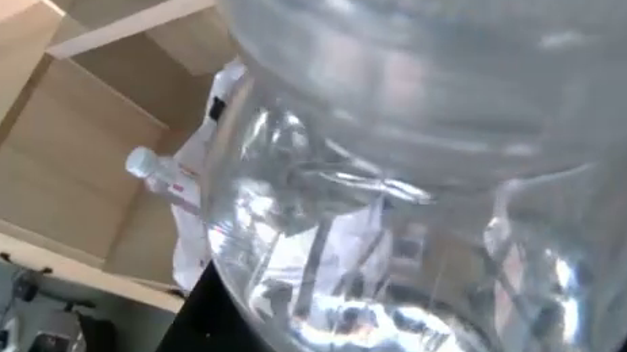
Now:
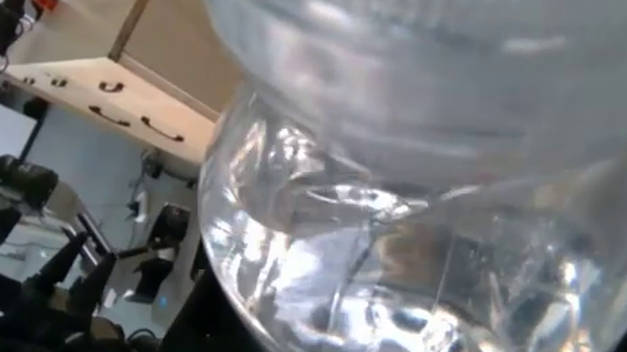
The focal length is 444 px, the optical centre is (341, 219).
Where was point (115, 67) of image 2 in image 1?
out of view
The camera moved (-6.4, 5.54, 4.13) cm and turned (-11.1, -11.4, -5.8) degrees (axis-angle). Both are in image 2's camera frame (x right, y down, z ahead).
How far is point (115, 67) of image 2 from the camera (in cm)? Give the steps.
Same point in image 1: out of view, so can't triangulate
Depth ≈ 68.0 cm
